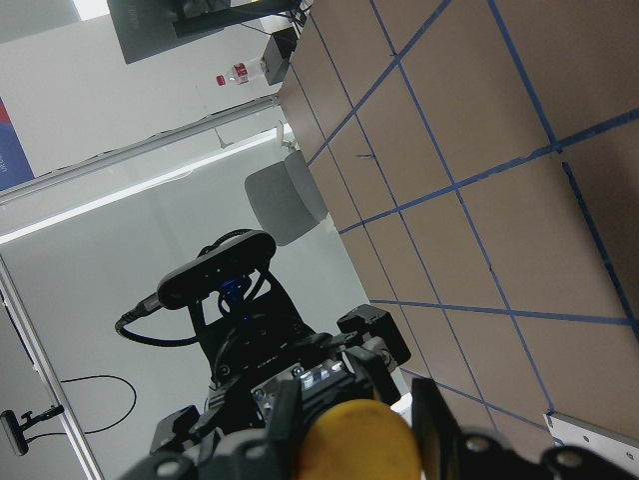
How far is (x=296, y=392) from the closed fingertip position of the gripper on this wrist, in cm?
2.5

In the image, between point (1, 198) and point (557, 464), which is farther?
point (1, 198)

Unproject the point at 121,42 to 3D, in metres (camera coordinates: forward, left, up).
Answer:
(1.228, 0.531, 0.523)

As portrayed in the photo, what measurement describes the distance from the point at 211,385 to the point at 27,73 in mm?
2799

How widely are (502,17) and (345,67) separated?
46.1 cm

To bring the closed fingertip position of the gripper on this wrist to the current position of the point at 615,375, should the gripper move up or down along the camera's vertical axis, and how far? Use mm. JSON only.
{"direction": "down", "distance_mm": 131}

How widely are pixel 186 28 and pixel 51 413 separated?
108.2 centimetres

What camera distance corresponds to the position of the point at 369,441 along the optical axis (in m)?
0.133

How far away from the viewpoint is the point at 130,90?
255.6 centimetres

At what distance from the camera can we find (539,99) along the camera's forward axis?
0.565 m

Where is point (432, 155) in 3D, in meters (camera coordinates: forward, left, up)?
(0.827, -0.198, 0.150)

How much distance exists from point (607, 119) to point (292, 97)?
99.3 cm

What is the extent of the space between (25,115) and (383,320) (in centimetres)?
281.4

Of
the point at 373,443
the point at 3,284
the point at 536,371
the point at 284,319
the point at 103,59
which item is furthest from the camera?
the point at 103,59

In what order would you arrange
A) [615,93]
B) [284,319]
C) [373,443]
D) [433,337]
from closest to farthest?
[373,443] < [284,319] < [615,93] < [433,337]

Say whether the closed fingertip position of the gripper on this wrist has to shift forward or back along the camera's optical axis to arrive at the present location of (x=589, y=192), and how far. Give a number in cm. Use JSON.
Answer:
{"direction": "forward", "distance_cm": 39.5}

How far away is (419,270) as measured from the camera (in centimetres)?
106.9

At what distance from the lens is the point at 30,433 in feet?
4.537

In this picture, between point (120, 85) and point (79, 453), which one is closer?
point (79, 453)

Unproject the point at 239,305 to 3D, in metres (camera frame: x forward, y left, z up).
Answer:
(0.314, 0.056, -0.044)

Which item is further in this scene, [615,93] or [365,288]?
[365,288]

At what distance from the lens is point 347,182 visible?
124.8 centimetres

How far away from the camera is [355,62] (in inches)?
36.97

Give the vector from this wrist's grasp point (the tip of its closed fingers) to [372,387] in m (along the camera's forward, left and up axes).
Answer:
(0.028, -0.009, -0.002)

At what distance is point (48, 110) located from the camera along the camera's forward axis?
2.473m

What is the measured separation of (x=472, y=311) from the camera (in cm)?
92.8

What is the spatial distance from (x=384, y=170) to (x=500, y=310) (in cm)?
38.2
